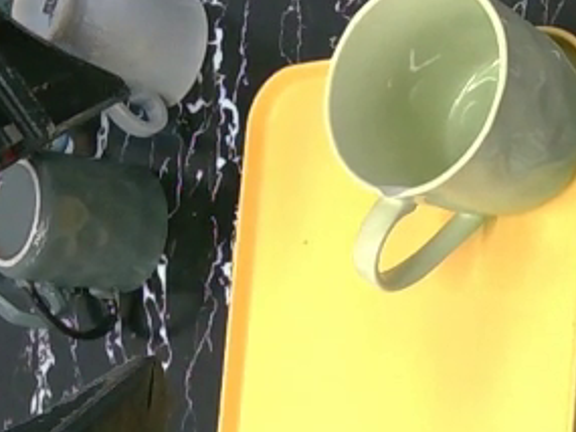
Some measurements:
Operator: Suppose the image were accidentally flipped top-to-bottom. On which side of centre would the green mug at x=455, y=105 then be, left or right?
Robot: right
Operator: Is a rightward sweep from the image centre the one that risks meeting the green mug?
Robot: yes
